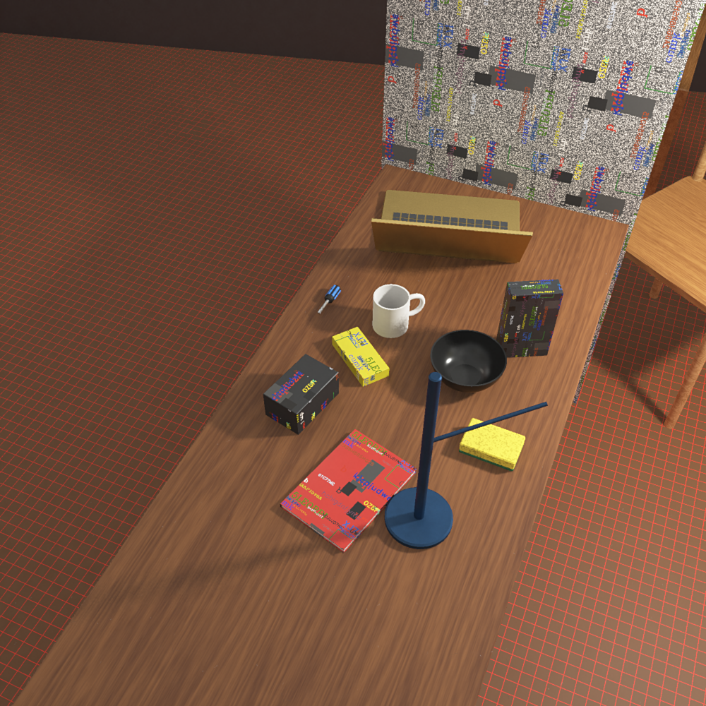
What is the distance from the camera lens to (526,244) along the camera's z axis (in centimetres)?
167.5

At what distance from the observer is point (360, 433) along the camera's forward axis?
58.47 inches

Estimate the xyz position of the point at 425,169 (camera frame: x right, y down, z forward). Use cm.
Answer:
(17.8, -45.1, 203.1)

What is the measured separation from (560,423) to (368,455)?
364mm

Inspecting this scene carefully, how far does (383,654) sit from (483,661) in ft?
0.49

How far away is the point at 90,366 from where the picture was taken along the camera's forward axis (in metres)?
2.48

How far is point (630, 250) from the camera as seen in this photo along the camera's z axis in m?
2.14

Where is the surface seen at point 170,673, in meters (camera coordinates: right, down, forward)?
(-0.267, 0.468, 1.204)

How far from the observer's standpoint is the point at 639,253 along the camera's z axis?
83.94 inches

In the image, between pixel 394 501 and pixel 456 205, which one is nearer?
pixel 394 501

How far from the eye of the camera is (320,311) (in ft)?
5.56

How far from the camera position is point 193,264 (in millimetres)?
2789

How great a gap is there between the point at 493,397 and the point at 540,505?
712 mm

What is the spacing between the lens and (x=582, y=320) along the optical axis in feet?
5.56

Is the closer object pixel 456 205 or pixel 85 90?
pixel 456 205

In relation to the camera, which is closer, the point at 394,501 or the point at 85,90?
the point at 394,501

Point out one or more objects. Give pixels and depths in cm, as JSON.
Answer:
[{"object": "bowl", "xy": [468, 360], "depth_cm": 161.3}, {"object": "box", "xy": [360, 356], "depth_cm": 159.4}]

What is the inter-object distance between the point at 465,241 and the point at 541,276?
209mm
